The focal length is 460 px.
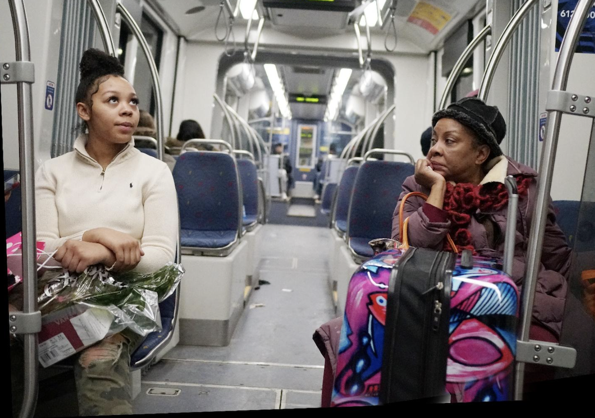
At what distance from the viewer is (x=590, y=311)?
1363 mm

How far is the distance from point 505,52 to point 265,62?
2.01m

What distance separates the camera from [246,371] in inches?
85.3

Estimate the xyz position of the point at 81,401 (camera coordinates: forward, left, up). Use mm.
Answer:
(1219, 574, -512)

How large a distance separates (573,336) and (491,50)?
57.4 inches

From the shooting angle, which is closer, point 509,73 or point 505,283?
point 505,283

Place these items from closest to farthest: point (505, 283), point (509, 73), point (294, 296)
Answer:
point (505, 283) < point (509, 73) < point (294, 296)

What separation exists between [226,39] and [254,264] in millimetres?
1948

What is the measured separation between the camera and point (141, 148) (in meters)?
2.33

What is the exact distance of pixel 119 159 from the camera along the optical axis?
1442 millimetres

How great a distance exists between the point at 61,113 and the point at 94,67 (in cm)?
47

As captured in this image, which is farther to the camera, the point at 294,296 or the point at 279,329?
the point at 294,296

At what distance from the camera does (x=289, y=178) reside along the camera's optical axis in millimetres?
14164

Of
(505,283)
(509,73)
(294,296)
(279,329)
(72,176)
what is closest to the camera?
(505,283)

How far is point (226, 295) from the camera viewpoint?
103 inches

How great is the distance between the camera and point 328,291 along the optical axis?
3.93 m

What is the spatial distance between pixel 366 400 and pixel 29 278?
2.96ft

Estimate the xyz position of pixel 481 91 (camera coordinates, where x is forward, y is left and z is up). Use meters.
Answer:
(1.89, -0.76, 0.48)

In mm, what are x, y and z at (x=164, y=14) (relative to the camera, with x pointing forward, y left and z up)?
(2611, 754, 1107)

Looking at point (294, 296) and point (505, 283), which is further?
point (294, 296)

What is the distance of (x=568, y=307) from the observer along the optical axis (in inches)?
52.2

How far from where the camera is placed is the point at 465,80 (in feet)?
16.4

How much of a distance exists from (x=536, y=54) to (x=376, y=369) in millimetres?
1701
